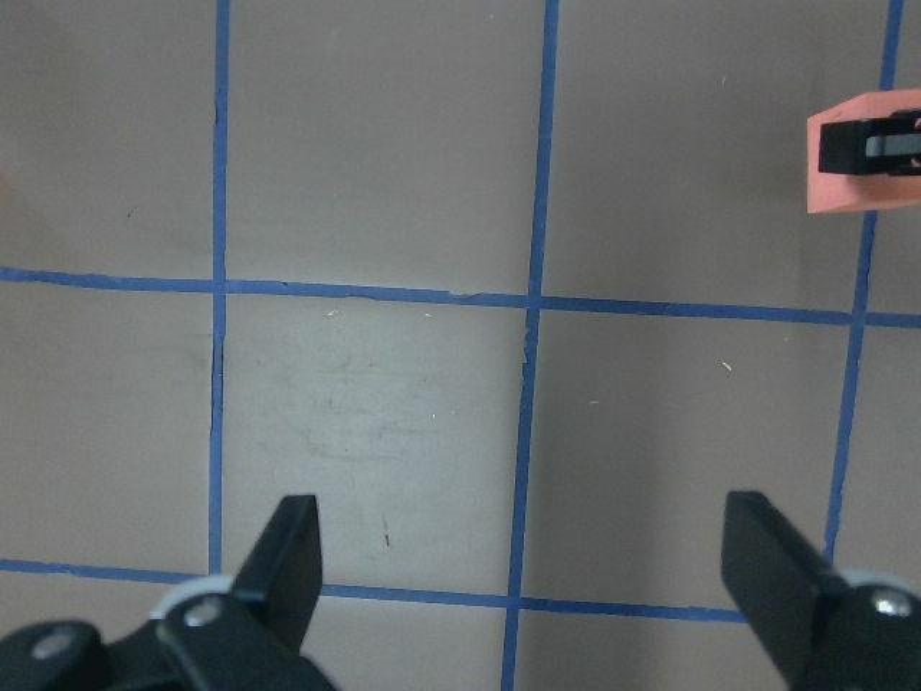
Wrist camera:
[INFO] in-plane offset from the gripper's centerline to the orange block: 19.6 cm right and 7.6 cm up
